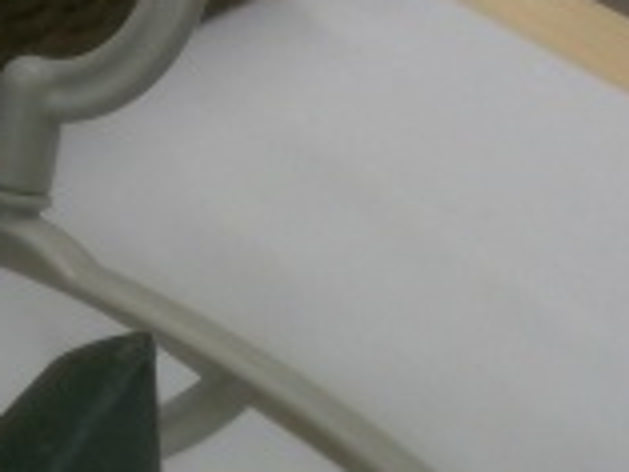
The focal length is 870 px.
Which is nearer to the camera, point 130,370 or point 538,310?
point 130,370

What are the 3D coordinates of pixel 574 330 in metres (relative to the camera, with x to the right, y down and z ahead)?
(0.098, 0.036, 0.324)

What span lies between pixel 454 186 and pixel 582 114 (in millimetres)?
86

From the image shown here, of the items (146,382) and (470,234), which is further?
(470,234)

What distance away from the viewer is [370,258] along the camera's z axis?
34.9 cm

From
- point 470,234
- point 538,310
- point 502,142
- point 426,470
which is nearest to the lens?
point 426,470

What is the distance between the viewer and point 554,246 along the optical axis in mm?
356

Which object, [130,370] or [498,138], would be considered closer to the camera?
[130,370]

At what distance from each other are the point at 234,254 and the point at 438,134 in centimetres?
11.8

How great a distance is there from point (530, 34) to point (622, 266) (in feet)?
0.646

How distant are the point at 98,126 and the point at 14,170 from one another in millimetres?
229

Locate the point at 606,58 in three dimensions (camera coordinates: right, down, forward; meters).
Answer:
(0.161, -0.097, 0.485)

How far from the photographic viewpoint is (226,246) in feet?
1.155

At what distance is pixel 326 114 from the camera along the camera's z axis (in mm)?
415

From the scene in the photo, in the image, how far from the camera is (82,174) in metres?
0.380

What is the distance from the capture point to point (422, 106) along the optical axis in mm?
422

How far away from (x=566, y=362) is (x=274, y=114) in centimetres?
18.1

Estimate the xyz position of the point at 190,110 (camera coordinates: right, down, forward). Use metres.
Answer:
(-0.057, -0.057, 0.414)

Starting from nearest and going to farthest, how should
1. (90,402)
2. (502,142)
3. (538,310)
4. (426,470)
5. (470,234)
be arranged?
1. (90,402)
2. (426,470)
3. (538,310)
4. (470,234)
5. (502,142)

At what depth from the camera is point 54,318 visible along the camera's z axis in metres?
0.323

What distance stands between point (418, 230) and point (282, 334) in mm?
78

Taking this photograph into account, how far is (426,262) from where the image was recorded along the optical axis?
1.139ft

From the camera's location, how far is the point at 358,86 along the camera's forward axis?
1.415 ft
